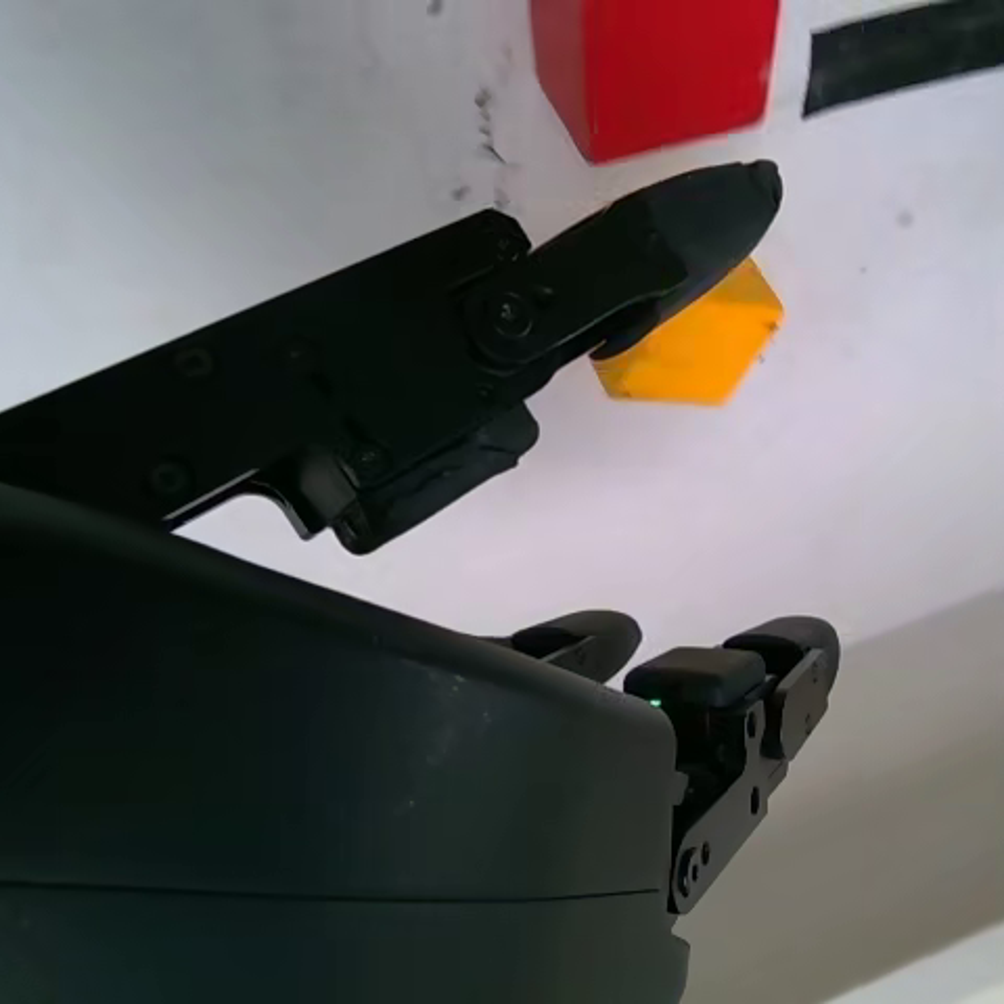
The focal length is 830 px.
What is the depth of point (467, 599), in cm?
48.3
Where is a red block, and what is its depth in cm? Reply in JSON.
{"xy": [643, 74], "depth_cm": 19.0}
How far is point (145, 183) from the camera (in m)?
0.22
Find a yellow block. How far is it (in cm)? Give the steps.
Position in the image: (693, 360)
Edge pixels: (634, 399), (778, 303)
Span in pixels = sqrt((778 - 634)^2 + (399 - 303)^2) = 173 px
Real span ≈ 6.0 cm
Distance from the camera = focal length * real span / span in pixels = 830 * 6.0 / 173 = 28.8 cm
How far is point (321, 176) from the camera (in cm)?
23.7
